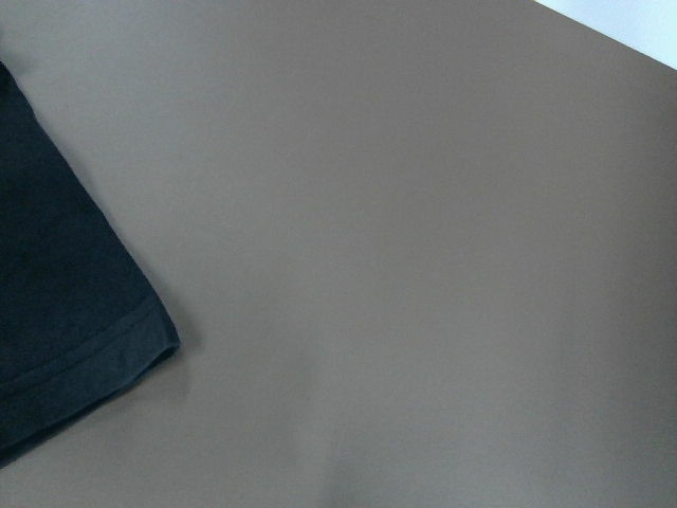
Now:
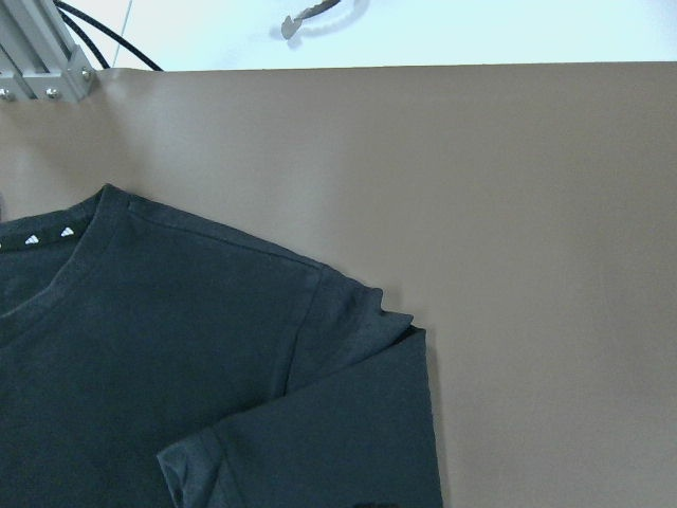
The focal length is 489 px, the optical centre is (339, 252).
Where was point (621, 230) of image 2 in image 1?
[289, 73]
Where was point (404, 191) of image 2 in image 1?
out of view
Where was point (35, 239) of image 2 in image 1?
out of view
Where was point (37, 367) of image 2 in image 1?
out of view
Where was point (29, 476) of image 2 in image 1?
out of view
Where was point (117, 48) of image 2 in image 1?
out of view
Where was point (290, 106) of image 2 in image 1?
out of view
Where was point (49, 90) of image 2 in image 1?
out of view
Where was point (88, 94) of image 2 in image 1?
out of view
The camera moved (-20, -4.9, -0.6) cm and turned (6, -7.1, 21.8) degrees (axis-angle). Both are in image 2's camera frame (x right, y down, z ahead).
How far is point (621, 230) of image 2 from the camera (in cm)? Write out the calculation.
Same point in image 1: (289, 73)
Lens distortion: small
With the camera's turn undone = (289, 73) rotated by (-6, 7.1, -21.8) degrees = (298, 148)
Disparity in x = 298 - 621 = -323 px
Pixels from centre = 298 - 339 = -41 px
Depth = (focal length · move right - pixels from centre · move ahead) / disparity = (489 · (-20) - (-41) · (-0.6)) / (-323) = (-9780 - 24.6) / (-323) = -9804.6 / (-323) = 30.4 cm
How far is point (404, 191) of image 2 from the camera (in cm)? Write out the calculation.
Same point in image 1: out of view, so can't triangulate
Depth ≈ 32.0 cm
